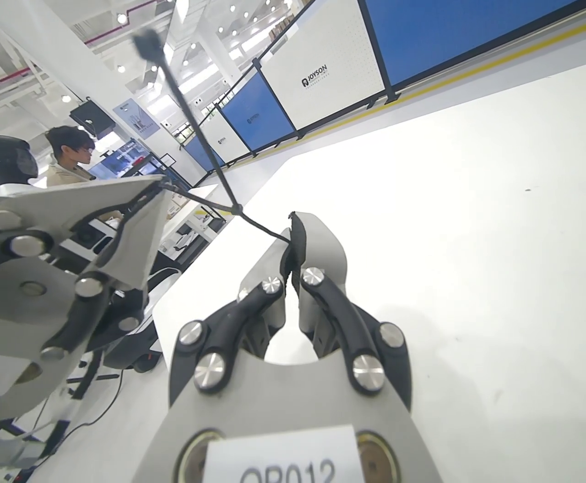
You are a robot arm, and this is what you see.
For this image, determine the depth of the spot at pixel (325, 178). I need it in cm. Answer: roughly 42.9cm
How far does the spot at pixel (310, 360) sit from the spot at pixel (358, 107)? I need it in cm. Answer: roughly 264.3cm
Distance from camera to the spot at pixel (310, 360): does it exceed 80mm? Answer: yes
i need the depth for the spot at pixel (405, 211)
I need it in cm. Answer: roughly 25.6cm
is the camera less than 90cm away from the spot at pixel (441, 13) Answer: no
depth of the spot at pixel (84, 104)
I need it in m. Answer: roughly 3.024m
